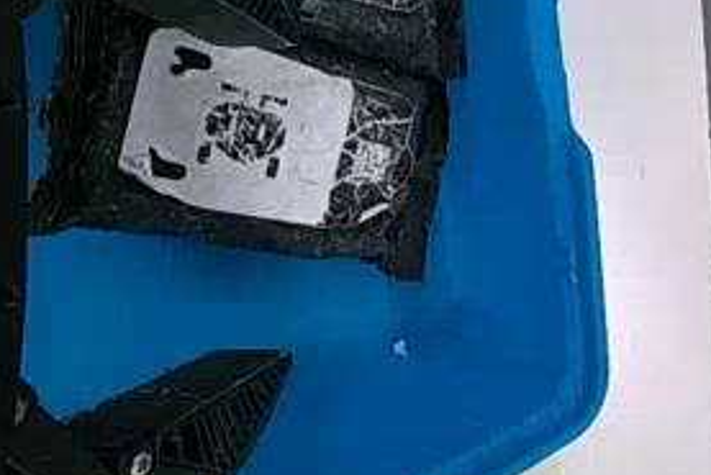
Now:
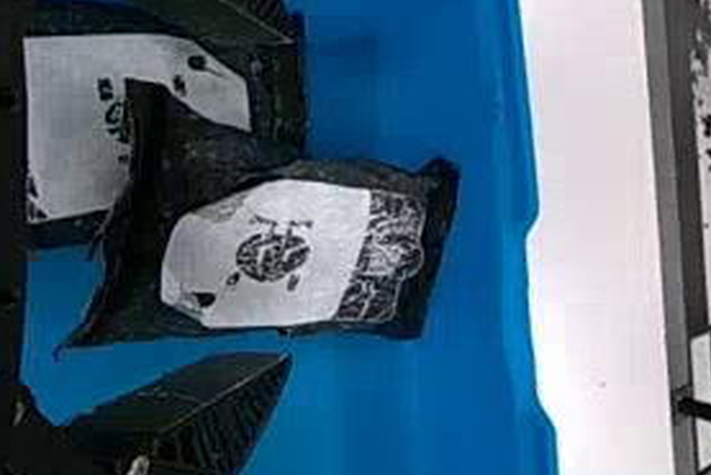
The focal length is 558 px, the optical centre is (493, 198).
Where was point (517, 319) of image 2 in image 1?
[546, 33]
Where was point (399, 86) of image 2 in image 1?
out of view
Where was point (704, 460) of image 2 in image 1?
out of view
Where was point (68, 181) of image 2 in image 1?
out of view
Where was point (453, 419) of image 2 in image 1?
[484, 162]
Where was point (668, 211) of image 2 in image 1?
out of view
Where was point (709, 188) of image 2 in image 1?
out of view
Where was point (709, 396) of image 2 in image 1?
out of view
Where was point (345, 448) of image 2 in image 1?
hidden
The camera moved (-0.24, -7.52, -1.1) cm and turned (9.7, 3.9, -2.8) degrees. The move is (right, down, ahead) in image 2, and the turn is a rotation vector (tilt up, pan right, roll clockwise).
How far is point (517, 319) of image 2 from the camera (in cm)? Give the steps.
Same point in image 1: (546, 33)
Lens distortion: small
With the camera's turn undone = (546, 33) rotated by (-9.7, -3.9, 2.8) degrees = (512, 134)
Shift in y = 134 - 319 = -185 px
Pixels from centre = 134 - 198 = -64 px
Depth = (focal length * move down - pixels from centre * move ahead) / shift = (558 * (-7.52) - (-64) * (-1.1)) / (-185) = (-4196.16 - 70.4) / (-185) = -4266.56 / (-185) = 23.1 cm
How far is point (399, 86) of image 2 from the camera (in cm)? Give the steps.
Same point in image 1: out of view, so can't triangulate
Depth: about 25.8 cm
